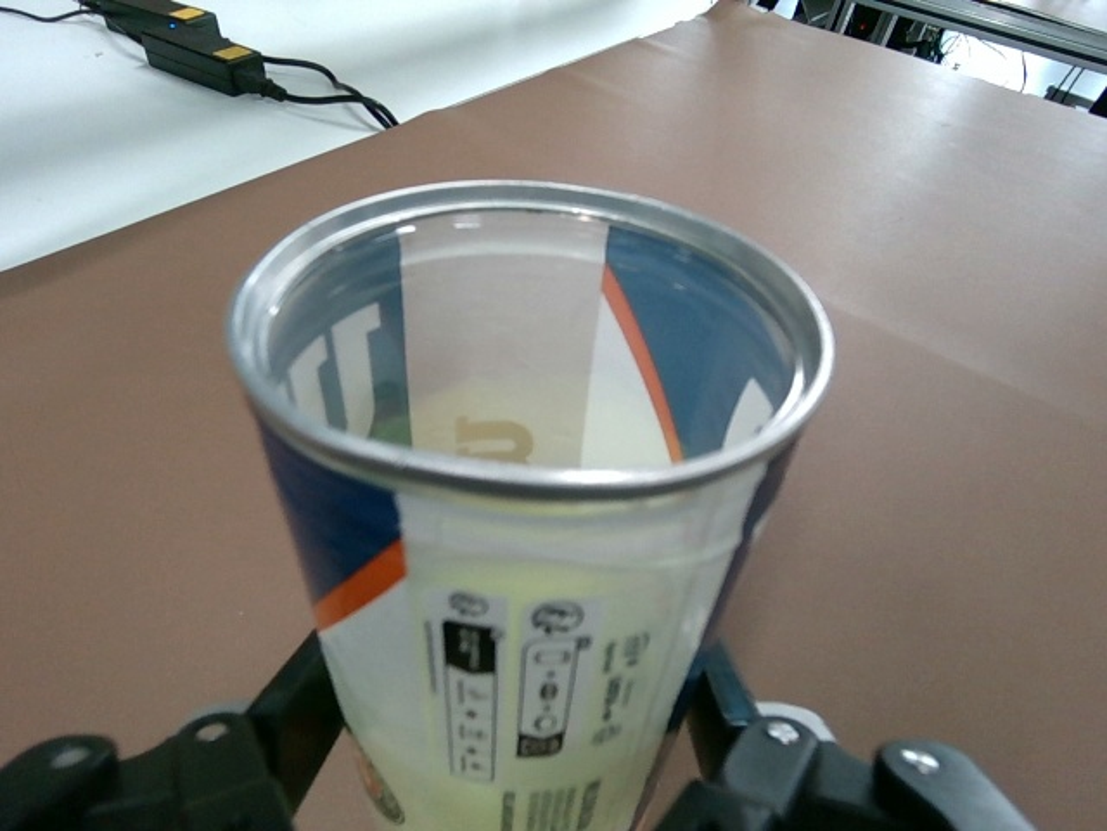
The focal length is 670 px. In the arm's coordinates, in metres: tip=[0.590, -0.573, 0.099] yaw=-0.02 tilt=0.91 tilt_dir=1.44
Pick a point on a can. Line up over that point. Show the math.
Can: at (535, 504)
Spot straight below the gripper: (493, 808)
Offset right in the image ≈ -0.004 m
Offset up in the image ≈ -0.025 m, after correcting for the viewing angle (in raw pixels, the point is above the landing spot)
Image right, in the arm's axes = (cos(yaw), sin(yaw)) = (cos(-0.02), sin(-0.02)) = (1.000, -0.020)
Image up, in the arm's axes = (-sin(yaw), cos(yaw)) = (0.020, 1.000)
Move = offset right × image right + offset up × image up = -0.004 × (1.000, -0.020) + (-0.025) × (0.020, 1.000) = (-0.005, -0.025) m
Goal = tip + move = (0.590, -0.573) + (-0.005, -0.025) = (0.585, -0.598) m
Distance to move = √((-0.005)² + (-0.025)²) = 0.025 m
Lined up before moving (within 0.02 m)? 0.025 ≥ 0.02, so no
